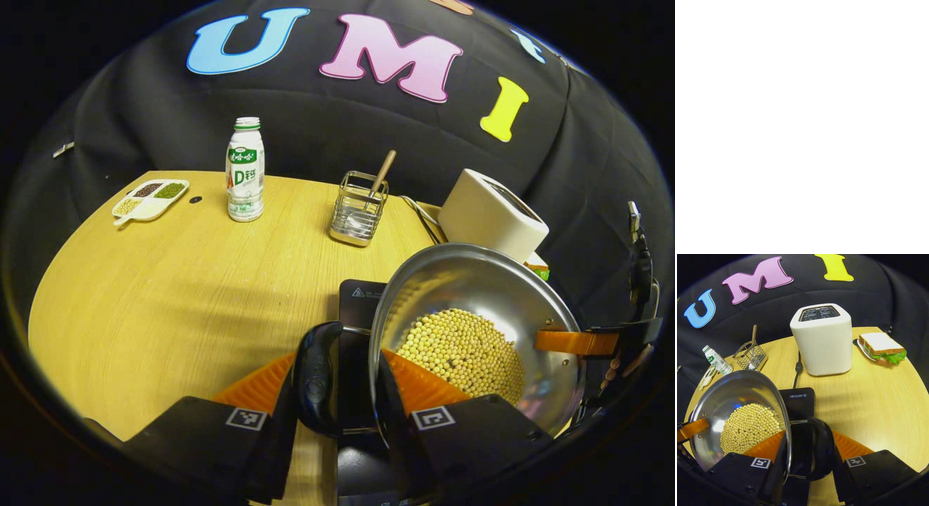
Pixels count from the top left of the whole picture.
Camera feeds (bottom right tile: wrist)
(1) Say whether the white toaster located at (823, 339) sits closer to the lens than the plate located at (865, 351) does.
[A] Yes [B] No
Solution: [A]
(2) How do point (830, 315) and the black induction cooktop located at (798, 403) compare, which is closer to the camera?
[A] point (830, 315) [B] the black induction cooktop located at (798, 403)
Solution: [B]
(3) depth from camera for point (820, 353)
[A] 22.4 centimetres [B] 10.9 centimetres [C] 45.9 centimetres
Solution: [A]
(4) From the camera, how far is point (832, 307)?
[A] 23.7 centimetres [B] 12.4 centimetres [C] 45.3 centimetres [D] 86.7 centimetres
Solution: [A]
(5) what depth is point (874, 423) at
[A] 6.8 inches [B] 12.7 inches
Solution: [A]
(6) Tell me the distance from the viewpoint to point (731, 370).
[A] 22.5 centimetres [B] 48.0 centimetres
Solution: [B]
